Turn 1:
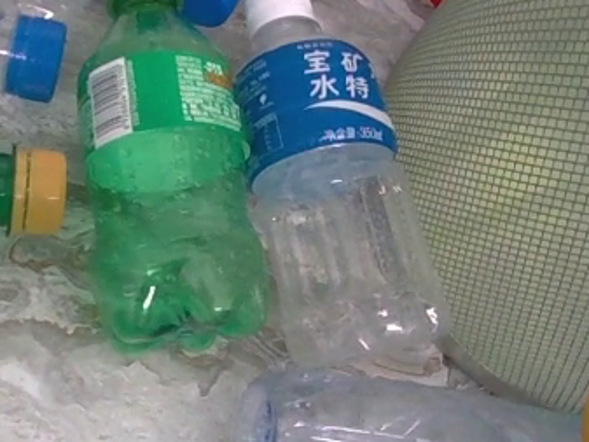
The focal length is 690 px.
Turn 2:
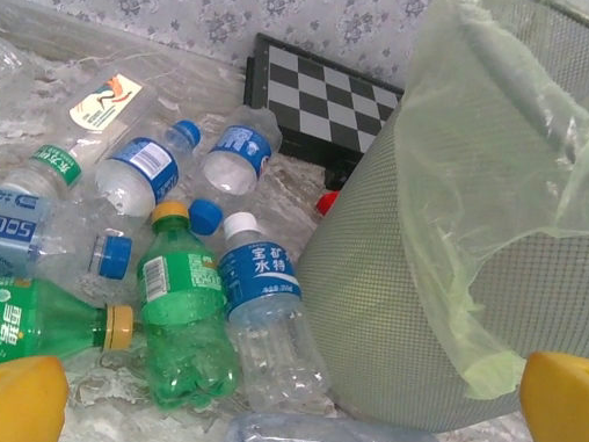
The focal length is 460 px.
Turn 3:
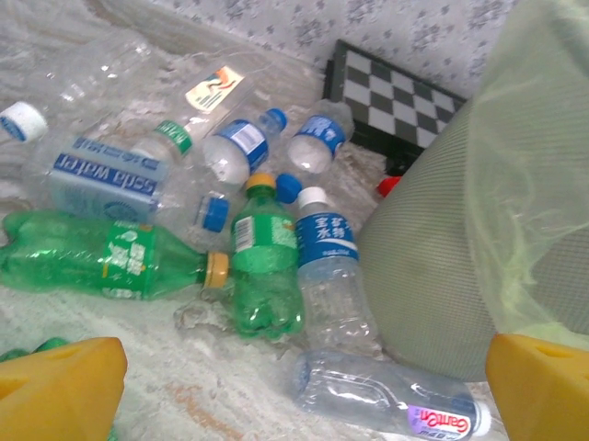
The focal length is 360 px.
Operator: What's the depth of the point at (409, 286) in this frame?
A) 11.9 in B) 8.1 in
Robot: A
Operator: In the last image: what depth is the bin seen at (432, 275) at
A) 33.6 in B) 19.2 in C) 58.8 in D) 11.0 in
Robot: D
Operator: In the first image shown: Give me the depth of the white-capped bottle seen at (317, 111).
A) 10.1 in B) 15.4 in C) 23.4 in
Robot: A
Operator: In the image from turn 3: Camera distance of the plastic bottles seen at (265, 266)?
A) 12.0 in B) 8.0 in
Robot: A
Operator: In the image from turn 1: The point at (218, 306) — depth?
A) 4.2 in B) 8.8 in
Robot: B
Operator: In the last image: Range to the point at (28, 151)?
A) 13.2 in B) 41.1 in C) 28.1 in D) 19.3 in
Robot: A
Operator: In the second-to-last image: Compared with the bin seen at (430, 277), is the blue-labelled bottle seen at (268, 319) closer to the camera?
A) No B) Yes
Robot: A
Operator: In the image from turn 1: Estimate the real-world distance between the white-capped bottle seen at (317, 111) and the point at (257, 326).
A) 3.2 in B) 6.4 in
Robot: A
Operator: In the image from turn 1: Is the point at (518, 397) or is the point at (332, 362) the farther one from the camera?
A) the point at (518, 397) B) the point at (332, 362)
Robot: A
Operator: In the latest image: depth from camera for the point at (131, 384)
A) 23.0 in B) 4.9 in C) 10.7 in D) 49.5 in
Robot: C
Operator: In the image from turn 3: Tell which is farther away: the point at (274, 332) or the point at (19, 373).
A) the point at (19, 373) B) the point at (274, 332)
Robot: B
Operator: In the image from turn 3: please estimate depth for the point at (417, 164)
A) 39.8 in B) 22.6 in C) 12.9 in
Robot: C
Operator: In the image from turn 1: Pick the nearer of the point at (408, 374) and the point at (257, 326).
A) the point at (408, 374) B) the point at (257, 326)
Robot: B
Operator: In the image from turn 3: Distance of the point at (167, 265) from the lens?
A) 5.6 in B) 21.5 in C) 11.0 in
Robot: C
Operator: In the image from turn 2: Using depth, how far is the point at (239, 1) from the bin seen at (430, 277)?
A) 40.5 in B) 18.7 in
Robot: B
